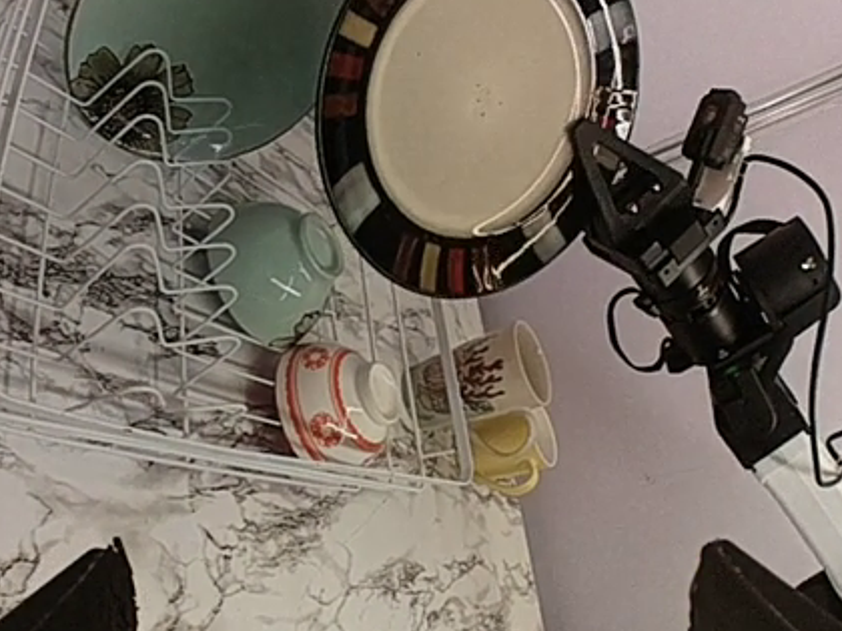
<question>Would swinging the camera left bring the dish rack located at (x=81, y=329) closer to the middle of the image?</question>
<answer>yes</answer>
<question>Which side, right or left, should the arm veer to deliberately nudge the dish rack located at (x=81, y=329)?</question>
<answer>left</answer>
